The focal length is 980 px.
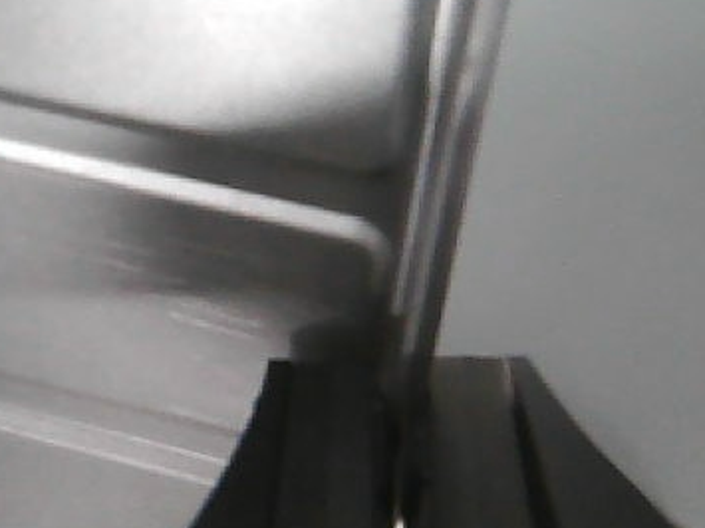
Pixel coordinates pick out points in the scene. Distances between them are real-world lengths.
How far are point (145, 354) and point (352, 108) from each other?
0.148 feet

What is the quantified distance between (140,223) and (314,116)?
2.6cm

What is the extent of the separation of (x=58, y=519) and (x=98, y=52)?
7.2 cm

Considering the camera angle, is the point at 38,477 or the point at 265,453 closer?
the point at 265,453

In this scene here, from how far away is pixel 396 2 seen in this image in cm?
10.9

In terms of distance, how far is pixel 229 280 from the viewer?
12.2 centimetres

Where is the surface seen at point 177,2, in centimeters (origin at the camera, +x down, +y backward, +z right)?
(-3.1, -11.5, -2.1)

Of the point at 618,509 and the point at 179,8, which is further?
the point at 179,8

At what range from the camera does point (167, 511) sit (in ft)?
0.475

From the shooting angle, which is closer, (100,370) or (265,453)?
(265,453)

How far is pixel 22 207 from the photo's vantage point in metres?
0.127

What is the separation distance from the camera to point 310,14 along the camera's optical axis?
111 millimetres

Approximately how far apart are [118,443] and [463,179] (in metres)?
0.064

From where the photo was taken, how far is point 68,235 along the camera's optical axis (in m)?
0.127

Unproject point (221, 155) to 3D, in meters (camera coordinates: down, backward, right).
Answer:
(-0.013, -0.119, -0.016)

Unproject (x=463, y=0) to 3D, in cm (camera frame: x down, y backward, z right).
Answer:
(-2.9, -10.7, 1.2)

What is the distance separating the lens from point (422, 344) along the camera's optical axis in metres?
0.112

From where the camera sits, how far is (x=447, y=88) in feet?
0.357

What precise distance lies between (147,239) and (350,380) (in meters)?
0.035

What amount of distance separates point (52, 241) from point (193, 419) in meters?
0.031

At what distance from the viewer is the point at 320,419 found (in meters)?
0.099
